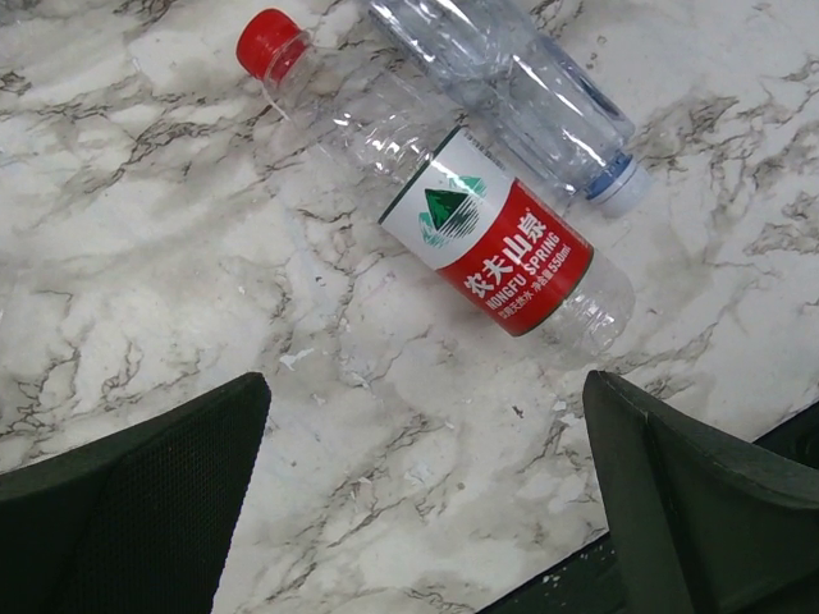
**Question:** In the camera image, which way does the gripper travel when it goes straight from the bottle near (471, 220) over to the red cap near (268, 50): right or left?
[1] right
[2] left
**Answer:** 2

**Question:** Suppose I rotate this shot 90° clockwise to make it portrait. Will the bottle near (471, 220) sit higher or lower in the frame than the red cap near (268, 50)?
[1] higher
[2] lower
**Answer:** 2

